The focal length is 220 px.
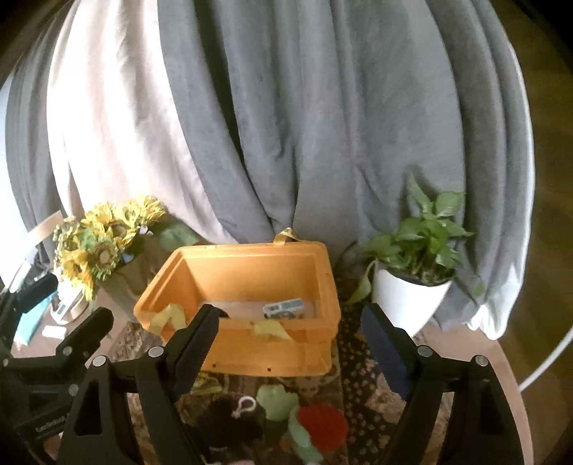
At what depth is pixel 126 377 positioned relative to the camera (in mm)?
54

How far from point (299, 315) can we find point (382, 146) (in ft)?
1.100

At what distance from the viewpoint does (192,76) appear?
264mm

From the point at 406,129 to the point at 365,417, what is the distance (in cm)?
44.9

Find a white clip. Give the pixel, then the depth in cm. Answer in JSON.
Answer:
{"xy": [240, 410], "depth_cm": 26.4}

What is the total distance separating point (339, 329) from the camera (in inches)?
15.69

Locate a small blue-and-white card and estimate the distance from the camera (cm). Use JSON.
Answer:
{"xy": [285, 308], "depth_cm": 37.2}

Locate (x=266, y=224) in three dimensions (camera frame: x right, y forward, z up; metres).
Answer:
(-0.045, 0.446, 0.043)

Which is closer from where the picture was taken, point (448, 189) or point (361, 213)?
point (448, 189)

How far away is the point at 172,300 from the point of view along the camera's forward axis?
13.91 inches

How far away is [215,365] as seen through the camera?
0.325 metres

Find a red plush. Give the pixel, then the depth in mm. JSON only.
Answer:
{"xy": [322, 426], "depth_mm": 198}

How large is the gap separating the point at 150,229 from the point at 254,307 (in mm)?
279

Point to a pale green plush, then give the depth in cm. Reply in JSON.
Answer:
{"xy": [278, 402], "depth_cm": 25.2}

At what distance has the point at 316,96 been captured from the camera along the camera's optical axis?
264 millimetres

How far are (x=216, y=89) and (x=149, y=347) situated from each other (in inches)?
20.07

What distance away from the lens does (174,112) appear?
0.383 metres

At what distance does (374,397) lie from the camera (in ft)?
0.883

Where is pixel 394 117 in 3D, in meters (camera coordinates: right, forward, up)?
(0.171, 0.285, 0.209)

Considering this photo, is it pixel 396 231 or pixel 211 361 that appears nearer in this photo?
pixel 211 361

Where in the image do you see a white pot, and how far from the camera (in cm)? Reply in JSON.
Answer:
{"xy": [412, 290], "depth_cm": 27.6}
